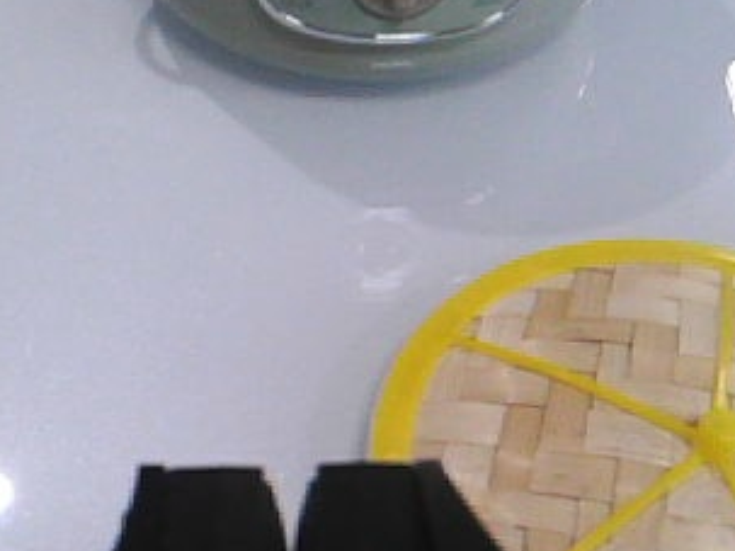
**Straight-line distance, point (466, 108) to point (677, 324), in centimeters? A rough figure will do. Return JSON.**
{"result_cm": 17}

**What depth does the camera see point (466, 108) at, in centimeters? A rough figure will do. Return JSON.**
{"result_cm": 56}

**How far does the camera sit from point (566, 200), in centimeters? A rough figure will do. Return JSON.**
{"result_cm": 53}

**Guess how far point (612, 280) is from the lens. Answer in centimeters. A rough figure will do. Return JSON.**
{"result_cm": 47}

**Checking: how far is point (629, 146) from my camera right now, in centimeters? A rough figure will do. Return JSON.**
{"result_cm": 55}

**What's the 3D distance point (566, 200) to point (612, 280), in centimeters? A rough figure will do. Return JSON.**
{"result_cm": 7}

